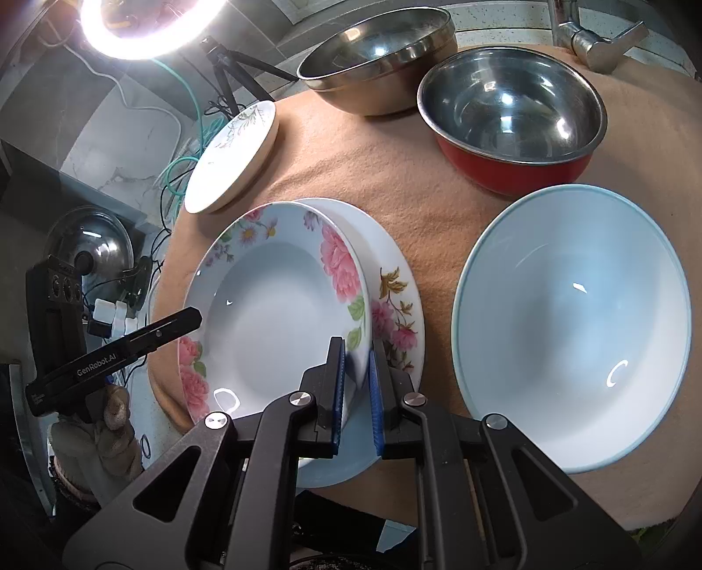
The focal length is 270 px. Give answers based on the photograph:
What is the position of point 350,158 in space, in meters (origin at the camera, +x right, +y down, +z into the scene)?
(-0.001, -0.101, 0.214)

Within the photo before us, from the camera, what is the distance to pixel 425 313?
0.497 ft

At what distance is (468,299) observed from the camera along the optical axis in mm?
91

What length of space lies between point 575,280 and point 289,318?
168 millimetres

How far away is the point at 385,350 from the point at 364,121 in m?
0.20

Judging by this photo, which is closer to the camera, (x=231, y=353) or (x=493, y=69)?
(x=493, y=69)

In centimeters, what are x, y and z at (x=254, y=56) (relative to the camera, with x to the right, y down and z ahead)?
(-18.8, -42.7, 36.7)

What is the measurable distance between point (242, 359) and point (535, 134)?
25.3 cm

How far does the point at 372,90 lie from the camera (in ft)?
0.53

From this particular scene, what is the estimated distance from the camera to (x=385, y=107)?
18.3 cm

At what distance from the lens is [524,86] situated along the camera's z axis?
0.380 feet

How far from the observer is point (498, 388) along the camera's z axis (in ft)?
0.29

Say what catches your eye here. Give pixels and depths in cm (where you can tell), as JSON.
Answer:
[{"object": "steel bowl", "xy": [377, 57]}, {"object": "pale blue bowl", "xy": [570, 319], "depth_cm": 10.0}]

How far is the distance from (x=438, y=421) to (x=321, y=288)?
10.8 cm

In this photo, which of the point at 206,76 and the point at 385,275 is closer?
the point at 385,275

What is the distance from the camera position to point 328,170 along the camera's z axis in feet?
0.73

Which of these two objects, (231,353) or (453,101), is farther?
(231,353)

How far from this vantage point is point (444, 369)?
5.42 inches
